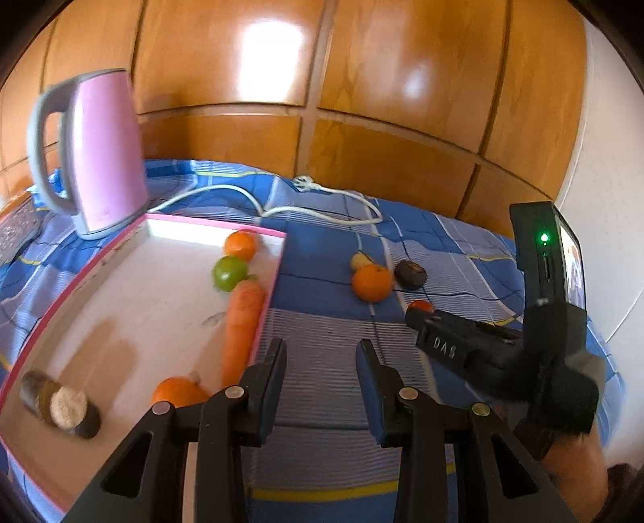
If someone at the camera is told to take the rightmost of the two, which do they pick, the green fruit seen at <231, 269> or the orange seen at <372, 282>?
Answer:
the orange
In standard pixel coordinates, does the green fruit seen at <231, 269> have a larger x-coordinate than the orange seen at <372, 282>?
Answer:
no
